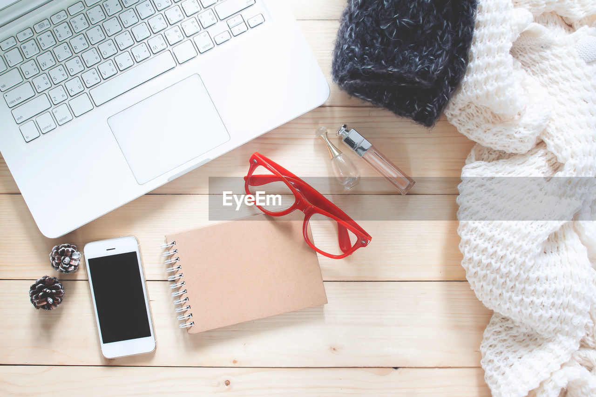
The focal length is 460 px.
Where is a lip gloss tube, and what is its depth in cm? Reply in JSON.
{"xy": [376, 159], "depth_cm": 49.3}
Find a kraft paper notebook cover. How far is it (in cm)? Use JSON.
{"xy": [242, 272], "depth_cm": 50.1}
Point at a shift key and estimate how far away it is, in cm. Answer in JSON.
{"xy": [31, 108], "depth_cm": 45.7}
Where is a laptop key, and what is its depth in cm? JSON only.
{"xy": [132, 78], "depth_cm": 46.2}
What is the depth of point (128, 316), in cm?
49.8
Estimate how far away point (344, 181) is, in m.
0.503
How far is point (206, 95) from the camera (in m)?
0.467
